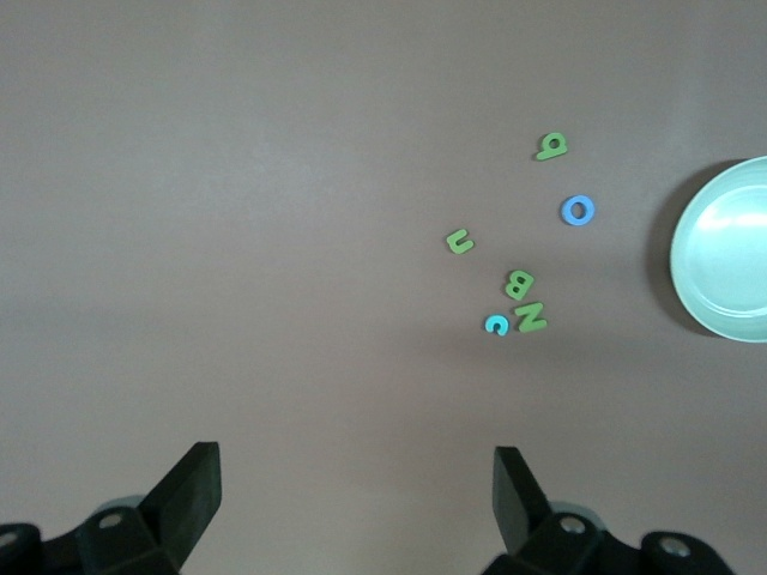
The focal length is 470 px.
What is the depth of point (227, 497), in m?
0.589
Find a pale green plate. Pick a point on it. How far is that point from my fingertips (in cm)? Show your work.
Where the fingertips would meet: at (358, 468), depth: about 16.4 cm
Pale green plate: at (731, 252), depth: about 51.1 cm
Forward = object depth - fingertip depth = 51.1 - 16.4 = 34.7 cm
Right of the fingertips: about 39.3 cm
Down from the fingertips: about -10.7 cm
Distance = sqrt(forward^2 + right^2 + down^2) = sqrt(34.7^2 + 39.3^2 + (-10.7)^2) = 53.5 cm
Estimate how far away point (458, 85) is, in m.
0.497
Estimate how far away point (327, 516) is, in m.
0.588
